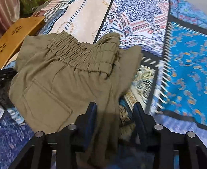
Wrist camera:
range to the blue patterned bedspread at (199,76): 13 cm.
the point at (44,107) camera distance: 15 cm.
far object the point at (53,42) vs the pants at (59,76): The point at (53,42).
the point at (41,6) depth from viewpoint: 59 cm.
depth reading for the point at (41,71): 19 cm.
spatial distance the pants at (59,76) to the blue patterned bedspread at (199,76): 23 cm.
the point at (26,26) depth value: 40 cm.
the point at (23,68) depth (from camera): 19 cm.
